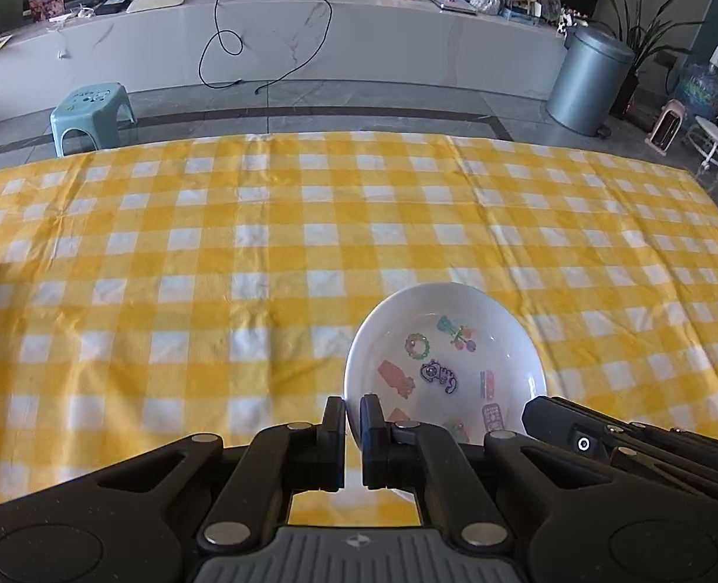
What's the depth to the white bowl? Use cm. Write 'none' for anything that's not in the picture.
18.2 centimetres

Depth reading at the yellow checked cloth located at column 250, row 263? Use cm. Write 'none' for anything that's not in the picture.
36.0 centimetres

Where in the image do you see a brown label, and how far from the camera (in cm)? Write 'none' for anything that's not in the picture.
none

